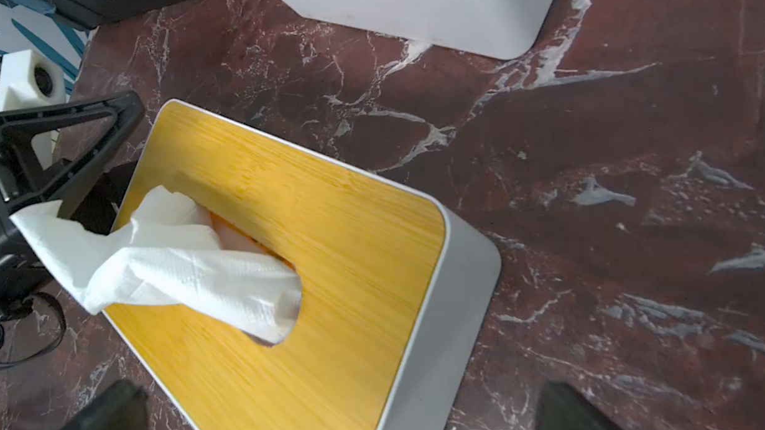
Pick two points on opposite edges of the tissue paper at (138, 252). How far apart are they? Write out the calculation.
Real size ≈ 12.3 cm
Opposite edges: (21, 233), (298, 278)
Size in pixels = √((298 − 21)² + (278 − 233)²) = 281 px
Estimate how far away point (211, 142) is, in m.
0.24
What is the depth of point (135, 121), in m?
0.22
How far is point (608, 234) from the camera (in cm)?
20.1
